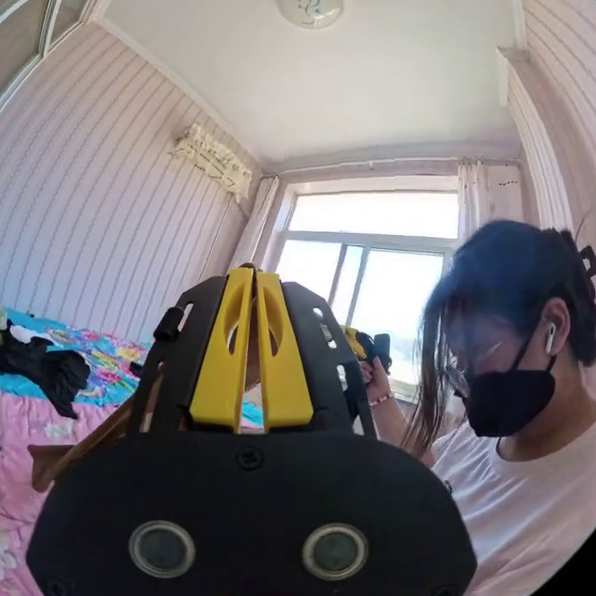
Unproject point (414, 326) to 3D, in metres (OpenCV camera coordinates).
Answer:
(1.035, 0.264, 2.066)

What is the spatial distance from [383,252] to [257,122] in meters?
1.93

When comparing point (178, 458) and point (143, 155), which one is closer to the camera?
point (178, 458)

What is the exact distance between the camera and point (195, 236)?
7.915 ft

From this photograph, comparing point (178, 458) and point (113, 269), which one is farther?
point (113, 269)

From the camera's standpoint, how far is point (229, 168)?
2.36 meters

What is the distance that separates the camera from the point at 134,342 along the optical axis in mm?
2006

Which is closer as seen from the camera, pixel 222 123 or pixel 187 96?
pixel 187 96

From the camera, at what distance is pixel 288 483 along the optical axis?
0.154 feet

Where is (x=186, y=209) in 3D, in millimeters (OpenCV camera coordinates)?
(-1146, -907, 2220)

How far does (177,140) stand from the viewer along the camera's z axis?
1.88m

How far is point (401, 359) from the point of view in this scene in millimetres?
2056

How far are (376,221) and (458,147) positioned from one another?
111.1cm

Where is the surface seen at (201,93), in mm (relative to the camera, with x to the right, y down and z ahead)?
(-939, -2125, 1820)

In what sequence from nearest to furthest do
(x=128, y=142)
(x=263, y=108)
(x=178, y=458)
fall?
(x=178, y=458)
(x=128, y=142)
(x=263, y=108)

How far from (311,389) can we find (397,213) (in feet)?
8.56

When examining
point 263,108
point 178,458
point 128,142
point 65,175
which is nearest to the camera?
point 178,458

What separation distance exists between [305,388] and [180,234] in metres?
2.59

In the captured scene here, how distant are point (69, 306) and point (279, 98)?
8.921ft

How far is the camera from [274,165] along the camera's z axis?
9.755ft

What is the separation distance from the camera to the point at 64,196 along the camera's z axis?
1.21 m

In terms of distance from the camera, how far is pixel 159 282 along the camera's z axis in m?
2.20

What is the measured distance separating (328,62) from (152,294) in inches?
103.92
